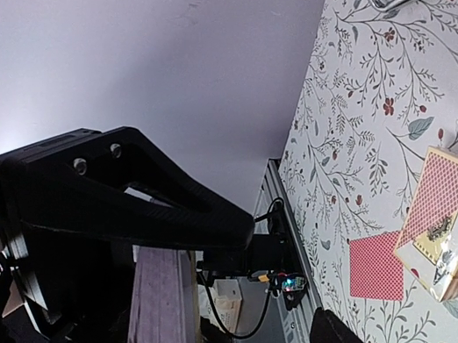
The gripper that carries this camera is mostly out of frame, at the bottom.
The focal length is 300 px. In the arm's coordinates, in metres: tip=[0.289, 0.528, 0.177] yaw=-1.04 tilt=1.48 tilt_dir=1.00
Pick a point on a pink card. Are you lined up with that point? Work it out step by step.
Pink card: at (375, 268)
Going straight down, the gripper lands at: (231, 327)
Gap right in the image ≈ -0.125 m, after correcting for the viewing angle (in raw pixels, the point is right of the landing spot)
Gap up in the image ≈ 0.068 m
Image right, in the arm's axes = (cos(yaw), sin(yaw)) = (cos(-1.04), sin(-1.04)) = (0.506, -0.862)
Image up, in the arm's axes = (-sin(yaw), cos(yaw)) = (0.862, 0.506)
Move = gap right × image right + gap up × image up = -0.125 × (0.506, -0.862) + 0.068 × (0.862, 0.506) = (-0.005, 0.142) m
New position = tip + move = (0.289, 0.528) + (-0.005, 0.142) = (0.284, 0.670) m
Length of the move = √((-0.005)² + 0.142²) = 0.142 m
Lined up (within 0.02 m)? 0.142 ≥ 0.02, so no
